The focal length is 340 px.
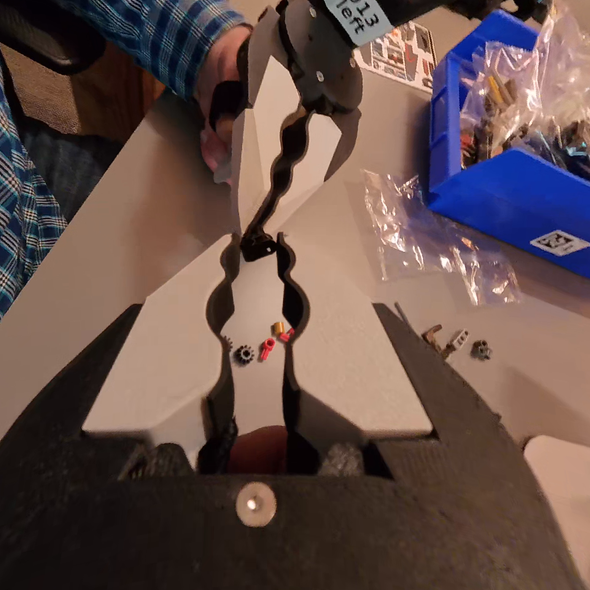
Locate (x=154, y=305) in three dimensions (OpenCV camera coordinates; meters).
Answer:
(-0.039, 0.003, 0.090)

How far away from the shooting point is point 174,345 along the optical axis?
3.11 inches

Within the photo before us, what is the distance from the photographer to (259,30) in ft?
0.56

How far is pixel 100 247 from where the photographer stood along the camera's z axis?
0.23 metres

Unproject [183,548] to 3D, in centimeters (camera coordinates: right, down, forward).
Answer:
(-1.5, 3.3, 4.6)

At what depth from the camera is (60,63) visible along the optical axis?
0.855 ft

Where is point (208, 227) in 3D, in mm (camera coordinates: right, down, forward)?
(-72, -55, 265)

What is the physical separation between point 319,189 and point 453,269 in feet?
0.50

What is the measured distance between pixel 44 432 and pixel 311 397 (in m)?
0.05

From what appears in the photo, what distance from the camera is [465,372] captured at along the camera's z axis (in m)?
0.32

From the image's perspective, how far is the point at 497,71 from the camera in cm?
36.9

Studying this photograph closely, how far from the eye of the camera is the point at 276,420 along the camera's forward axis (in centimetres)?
23.9

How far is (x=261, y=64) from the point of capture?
0.17 meters

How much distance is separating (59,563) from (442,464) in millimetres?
59

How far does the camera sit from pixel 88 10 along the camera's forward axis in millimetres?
247

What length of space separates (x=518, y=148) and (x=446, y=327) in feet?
0.51
